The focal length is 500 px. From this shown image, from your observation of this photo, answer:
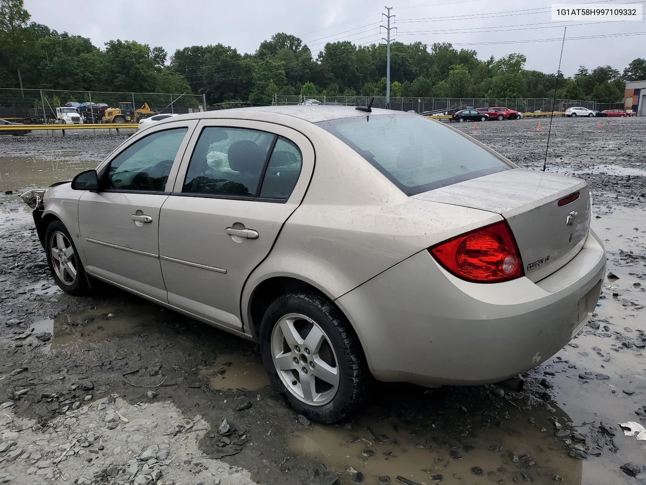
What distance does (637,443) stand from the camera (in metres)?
2.54

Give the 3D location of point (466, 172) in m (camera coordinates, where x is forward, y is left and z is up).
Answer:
(2.86, -0.82, 0.40)

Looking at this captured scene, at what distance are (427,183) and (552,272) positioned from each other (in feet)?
2.45

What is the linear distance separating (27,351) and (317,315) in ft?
8.25

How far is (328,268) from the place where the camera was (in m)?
2.42

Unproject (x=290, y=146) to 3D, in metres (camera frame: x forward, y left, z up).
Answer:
(2.80, 0.18, 0.54)

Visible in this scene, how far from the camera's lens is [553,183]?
266 centimetres

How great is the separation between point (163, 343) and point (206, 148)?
1.51 metres

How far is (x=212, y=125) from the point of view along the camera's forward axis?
328cm

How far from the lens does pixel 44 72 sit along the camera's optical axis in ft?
258

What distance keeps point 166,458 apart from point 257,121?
1931mm

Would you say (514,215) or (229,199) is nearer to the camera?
(514,215)

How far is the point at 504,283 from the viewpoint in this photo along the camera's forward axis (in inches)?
85.3

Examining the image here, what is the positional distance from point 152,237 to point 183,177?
473 millimetres

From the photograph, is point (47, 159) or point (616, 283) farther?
point (47, 159)

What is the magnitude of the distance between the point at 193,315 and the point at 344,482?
1.53 m

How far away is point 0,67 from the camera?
74250mm

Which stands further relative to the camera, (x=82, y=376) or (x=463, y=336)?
(x=82, y=376)

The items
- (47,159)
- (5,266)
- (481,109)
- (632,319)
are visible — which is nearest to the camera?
(632,319)

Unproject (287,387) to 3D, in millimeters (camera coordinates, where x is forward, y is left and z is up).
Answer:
(2824, 200, -821)

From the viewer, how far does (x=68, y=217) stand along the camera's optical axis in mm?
4289

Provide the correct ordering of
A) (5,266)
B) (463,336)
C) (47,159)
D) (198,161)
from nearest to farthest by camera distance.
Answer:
1. (463,336)
2. (198,161)
3. (5,266)
4. (47,159)

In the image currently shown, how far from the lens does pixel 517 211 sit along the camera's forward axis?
221 centimetres
